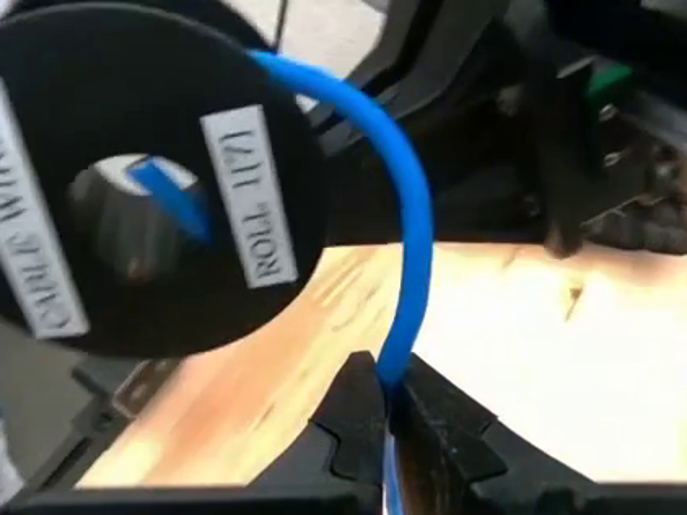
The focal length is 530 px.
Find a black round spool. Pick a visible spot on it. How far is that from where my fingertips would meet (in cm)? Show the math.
Where the fingertips would meet: pixel (384, 381), depth ≈ 10.9 cm
Black round spool: pixel (116, 72), depth ≈ 7.3 cm
Forward = object depth − fingertip depth = 7.3 − 10.9 = -3.6 cm
Right of the fingertips ≈ -4.1 cm
Down from the fingertips ≈ -4.9 cm
Straight-line distance = √(forward² + right² + down²) = √((-3.6)² + (-4.1)² + (-4.9)²) = 7.3 cm
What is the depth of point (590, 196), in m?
0.108
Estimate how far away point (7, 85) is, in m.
0.071
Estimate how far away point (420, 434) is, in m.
0.075
